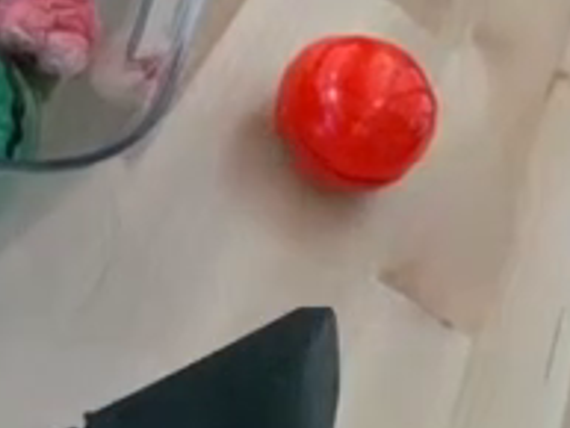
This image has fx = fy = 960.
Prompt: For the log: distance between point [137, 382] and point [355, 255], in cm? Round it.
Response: 9 cm

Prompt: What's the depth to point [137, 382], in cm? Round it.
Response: 29 cm

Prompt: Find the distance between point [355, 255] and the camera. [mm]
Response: 342 mm

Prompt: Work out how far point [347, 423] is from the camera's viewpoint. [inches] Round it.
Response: 12 in

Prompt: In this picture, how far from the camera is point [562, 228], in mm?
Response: 394 mm

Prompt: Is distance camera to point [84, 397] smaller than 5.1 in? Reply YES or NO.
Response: NO

